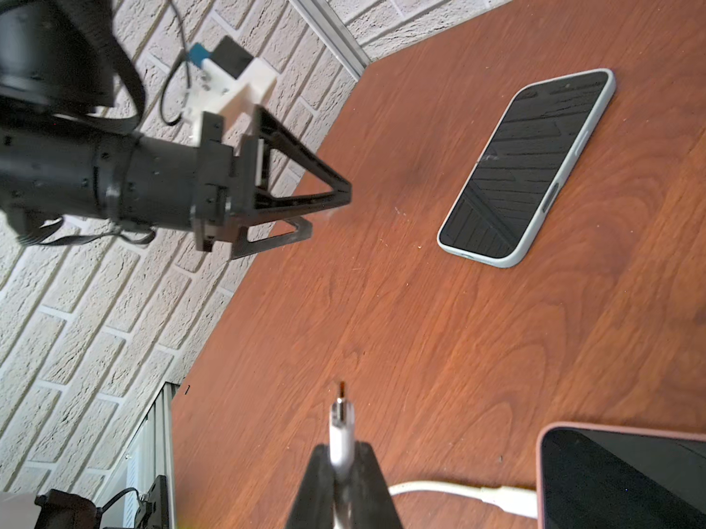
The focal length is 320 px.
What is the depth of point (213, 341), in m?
0.57
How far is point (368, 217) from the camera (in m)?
0.39
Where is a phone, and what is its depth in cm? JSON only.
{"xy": [553, 114], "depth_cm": 24.6}
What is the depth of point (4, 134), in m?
0.18
